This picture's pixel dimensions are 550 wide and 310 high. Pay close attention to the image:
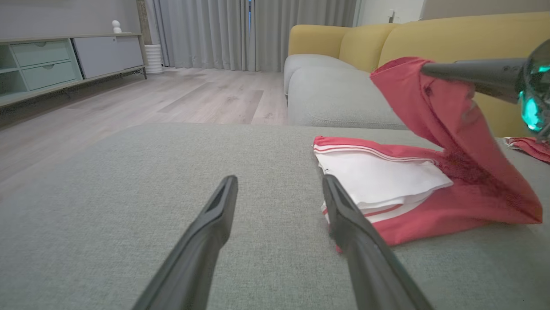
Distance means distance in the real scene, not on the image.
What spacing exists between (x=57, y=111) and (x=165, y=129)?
181.7cm

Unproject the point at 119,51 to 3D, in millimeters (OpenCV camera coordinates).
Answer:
(-1564, -1037, 2186)

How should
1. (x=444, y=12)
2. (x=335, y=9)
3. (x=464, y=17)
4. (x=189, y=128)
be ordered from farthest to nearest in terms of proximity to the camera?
(x=335, y=9) → (x=444, y=12) → (x=464, y=17) → (x=189, y=128)

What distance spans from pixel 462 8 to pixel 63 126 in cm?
248.3

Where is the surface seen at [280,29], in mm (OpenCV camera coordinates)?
(89, -1897, 3332)

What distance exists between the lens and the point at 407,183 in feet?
0.743

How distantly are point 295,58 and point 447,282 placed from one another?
92.08 inches

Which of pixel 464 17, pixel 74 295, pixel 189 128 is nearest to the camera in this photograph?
pixel 74 295

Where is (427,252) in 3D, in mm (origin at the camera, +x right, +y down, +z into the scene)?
(139, 89, 187)

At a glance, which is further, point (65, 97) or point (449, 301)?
point (65, 97)

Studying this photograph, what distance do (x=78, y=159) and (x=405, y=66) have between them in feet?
1.521

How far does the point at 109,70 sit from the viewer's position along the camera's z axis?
81.79 inches

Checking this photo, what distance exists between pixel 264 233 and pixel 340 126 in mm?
501

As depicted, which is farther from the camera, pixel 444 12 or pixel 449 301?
pixel 444 12

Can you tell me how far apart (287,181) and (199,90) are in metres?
2.279

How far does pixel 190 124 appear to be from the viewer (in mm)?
468

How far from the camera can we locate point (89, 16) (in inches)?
84.93

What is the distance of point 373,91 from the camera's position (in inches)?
32.03

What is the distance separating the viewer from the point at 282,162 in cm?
30.8

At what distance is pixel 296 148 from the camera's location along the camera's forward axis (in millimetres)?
347

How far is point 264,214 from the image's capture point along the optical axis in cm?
22.3

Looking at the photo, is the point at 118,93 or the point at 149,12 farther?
the point at 149,12

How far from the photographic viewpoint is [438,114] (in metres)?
0.210
